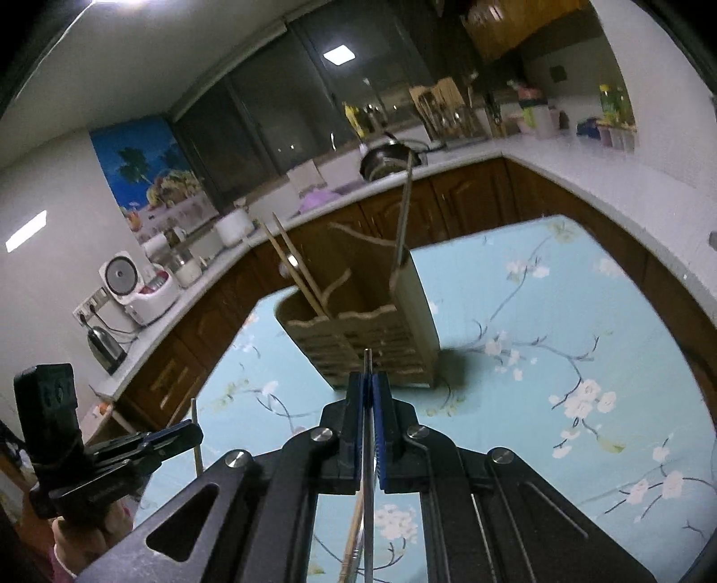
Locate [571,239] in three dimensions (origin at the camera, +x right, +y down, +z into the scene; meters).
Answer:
(0.327, -0.107, 0.328)

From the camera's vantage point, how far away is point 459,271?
1.300 ft

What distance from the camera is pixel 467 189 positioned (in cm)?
96.2

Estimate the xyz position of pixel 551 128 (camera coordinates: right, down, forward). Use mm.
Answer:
(763, -721, 727)

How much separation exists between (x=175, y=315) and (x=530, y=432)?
1.132 meters

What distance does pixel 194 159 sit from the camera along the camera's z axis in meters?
1.629

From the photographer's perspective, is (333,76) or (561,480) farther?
(333,76)

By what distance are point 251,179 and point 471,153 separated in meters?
1.482

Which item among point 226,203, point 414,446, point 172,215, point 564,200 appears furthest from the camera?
point 226,203

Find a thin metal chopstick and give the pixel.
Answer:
[367, 363]

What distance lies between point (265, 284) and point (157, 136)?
5.085 ft

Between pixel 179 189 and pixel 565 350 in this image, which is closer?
pixel 565 350

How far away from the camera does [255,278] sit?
138.1 centimetres

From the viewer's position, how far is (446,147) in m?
1.009

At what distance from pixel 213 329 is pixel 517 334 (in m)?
1.158

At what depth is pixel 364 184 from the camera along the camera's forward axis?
1170 mm

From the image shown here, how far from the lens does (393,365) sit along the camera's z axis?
0.849 feet

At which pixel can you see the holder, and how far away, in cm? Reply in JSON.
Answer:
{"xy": [359, 332], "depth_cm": 24.3}

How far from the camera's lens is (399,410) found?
0.089 m
